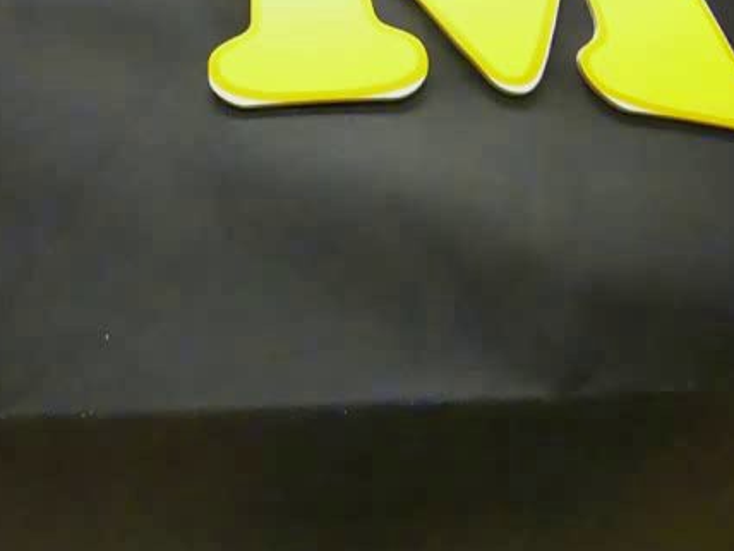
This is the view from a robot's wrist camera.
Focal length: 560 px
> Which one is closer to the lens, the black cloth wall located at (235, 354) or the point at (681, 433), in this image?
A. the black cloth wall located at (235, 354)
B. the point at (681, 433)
A. the black cloth wall located at (235, 354)
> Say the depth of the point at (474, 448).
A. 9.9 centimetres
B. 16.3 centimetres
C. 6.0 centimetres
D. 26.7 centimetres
D. 26.7 centimetres
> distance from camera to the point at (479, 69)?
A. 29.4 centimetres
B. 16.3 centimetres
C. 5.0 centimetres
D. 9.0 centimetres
A. 29.4 centimetres
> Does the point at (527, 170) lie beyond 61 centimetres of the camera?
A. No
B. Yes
A. No
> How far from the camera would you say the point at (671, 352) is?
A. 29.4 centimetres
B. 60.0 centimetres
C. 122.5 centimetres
A. 29.4 centimetres
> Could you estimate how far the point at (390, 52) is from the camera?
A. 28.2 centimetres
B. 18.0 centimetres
A. 28.2 centimetres
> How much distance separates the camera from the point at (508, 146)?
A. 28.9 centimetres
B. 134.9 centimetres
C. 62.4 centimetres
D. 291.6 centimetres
A. 28.9 centimetres
